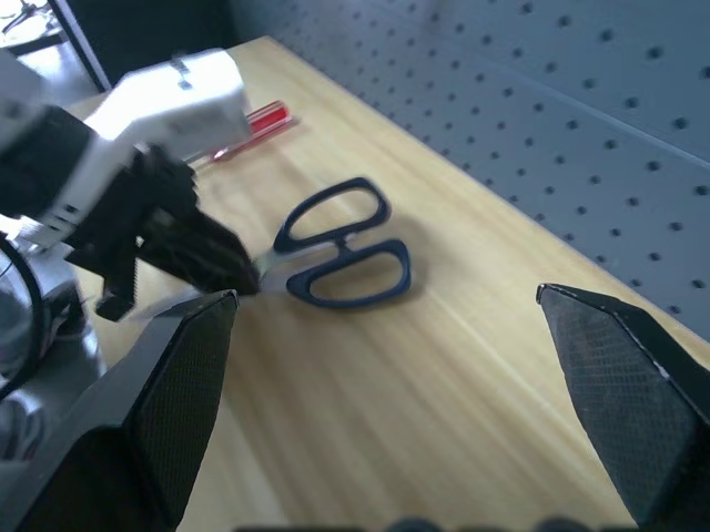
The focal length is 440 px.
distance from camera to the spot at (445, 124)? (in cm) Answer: ~36.9 cm
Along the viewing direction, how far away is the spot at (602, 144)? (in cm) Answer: ~26.3 cm
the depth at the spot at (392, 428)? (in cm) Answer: ~24.3 cm
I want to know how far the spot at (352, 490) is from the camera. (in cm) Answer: ~22.5 cm
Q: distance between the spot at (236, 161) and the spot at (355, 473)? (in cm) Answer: ~30.0 cm
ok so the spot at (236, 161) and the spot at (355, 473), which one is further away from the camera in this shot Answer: the spot at (236, 161)
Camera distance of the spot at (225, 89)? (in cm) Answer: ~20.7 cm
